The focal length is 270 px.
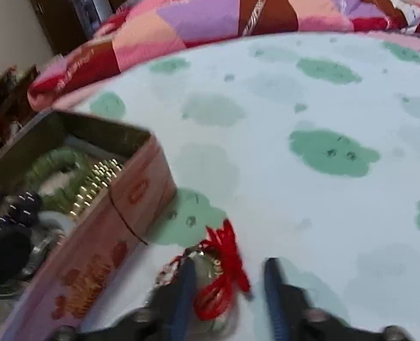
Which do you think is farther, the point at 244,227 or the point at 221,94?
the point at 221,94

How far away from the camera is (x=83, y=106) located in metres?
0.297

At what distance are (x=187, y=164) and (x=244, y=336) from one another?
0.126 meters

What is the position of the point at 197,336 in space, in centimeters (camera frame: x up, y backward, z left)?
(-8.0, -11.1, 0.7)

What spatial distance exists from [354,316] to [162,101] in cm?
24.6

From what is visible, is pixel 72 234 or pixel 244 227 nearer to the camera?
pixel 72 234

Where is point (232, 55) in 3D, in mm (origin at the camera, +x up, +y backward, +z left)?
(142, -303, -25)

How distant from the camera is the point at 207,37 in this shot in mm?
711

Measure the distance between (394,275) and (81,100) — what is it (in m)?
0.836

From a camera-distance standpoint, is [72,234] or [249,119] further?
[249,119]

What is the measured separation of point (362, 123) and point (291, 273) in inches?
5.28

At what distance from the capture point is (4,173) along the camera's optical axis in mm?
190

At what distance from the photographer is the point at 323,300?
0.110m

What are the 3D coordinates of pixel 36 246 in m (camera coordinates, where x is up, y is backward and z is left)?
(-0.043, -0.133, 0.108)

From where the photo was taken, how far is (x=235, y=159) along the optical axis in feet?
0.617

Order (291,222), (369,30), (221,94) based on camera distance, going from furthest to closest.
(369,30) > (221,94) > (291,222)

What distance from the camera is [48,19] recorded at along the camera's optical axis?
249.3 cm

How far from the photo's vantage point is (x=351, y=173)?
156 mm

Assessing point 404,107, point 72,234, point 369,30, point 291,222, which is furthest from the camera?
point 369,30

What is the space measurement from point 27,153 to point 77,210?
0.097 meters

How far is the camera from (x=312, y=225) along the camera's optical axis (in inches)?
5.49

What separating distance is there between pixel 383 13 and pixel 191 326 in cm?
108.6

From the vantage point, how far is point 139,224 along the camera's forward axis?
0.153m
